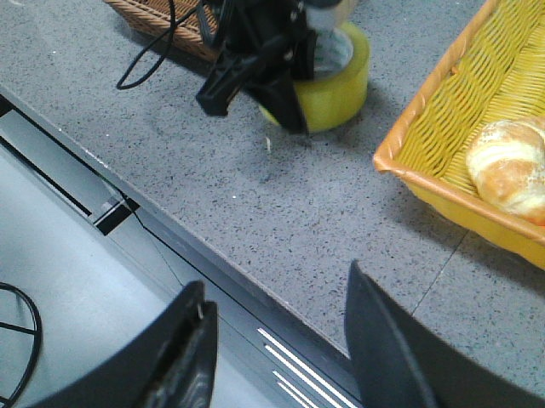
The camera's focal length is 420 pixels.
Prompt: Vertically in the image, from the brown wicker basket at (148, 16) to the tape: up or down?
Response: Down

Prompt: The tape narrower than 3.9 centimetres?
Response: No

Prompt: Up or down: where is the yellow basket at (487, 80) in the image relative to the brown wicker basket at (148, 16)?
Response: Down

Prompt: Horizontal direction for moving the yellow basket at (487, 80) to the brown wicker basket at (148, 16)? (left/right)
Response: Left

Prompt: In terms of the image's left and right, which way does the yellow basket at (487, 80) go to reach the tape?
Response: Left

